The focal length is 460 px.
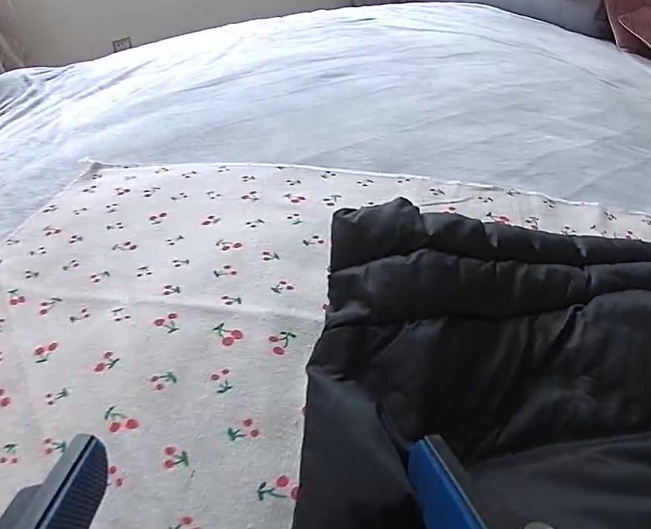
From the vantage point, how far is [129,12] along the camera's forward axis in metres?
1.573

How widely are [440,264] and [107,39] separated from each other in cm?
193.1

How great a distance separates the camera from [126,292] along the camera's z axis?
0.258 m

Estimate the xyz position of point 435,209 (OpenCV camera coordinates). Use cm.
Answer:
(8.2, -4.2, 33.0)

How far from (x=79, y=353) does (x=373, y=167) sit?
0.905 ft

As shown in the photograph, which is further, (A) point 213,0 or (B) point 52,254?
(A) point 213,0

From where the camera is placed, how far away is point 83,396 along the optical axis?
0.191 metres

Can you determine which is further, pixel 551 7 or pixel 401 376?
pixel 551 7

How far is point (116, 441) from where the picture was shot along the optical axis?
172 millimetres

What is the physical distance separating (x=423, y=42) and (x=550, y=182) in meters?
0.523

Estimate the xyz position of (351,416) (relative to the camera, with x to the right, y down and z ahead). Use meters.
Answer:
(0.009, 0.047, 0.136)

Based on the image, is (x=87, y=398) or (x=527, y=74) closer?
(x=87, y=398)

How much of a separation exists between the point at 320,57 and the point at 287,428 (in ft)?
2.068

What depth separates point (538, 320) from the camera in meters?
0.181

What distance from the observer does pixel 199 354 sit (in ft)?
0.716

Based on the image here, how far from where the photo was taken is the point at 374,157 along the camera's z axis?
1.311ft

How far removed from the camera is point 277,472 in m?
0.167

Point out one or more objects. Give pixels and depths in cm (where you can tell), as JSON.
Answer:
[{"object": "black puffer jacket", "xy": [607, 392]}, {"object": "white cherry-print cloth", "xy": [154, 332], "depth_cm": 23.1}]
